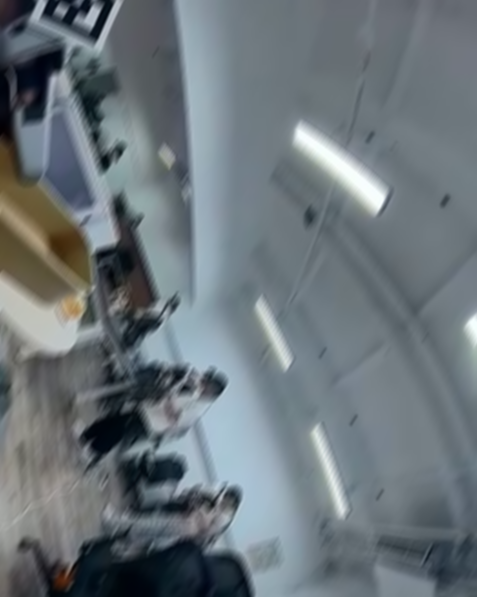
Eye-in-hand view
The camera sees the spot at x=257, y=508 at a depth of 372cm.
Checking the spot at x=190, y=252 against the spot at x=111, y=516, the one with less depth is the spot at x=111, y=516.
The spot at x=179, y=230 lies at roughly 576cm from the camera.
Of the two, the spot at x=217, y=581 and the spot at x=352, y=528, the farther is the spot at x=352, y=528.
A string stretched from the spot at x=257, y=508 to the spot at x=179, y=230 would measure 541cm.
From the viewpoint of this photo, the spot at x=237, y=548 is 329cm away.
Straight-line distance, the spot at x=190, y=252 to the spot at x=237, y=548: 508cm.
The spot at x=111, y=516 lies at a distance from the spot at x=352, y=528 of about 354cm.
